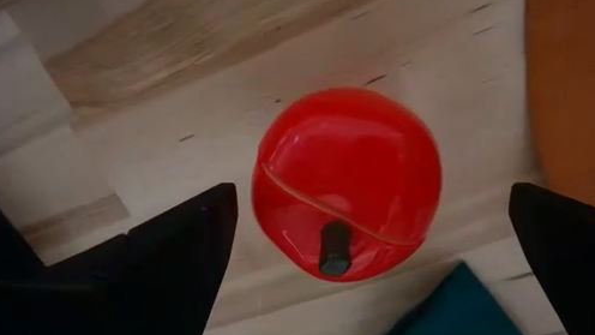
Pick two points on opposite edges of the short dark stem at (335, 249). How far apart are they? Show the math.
Real size ~ 1.4 cm
Opposite edges: (335, 221), (335, 276)
Size in pixels = 276 - 221 = 55 px
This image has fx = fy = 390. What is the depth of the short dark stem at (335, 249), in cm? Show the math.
Distance from the camera = focal length * real size / size in pixels = 390 * 1.4 / 55 = 9.9 cm
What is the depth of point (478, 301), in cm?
16.0
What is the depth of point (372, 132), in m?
0.098
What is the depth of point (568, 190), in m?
0.150
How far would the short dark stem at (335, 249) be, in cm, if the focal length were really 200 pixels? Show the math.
Distance from the camera = focal length * real size / size in pixels = 200 * 1.4 / 55 = 5.1 cm
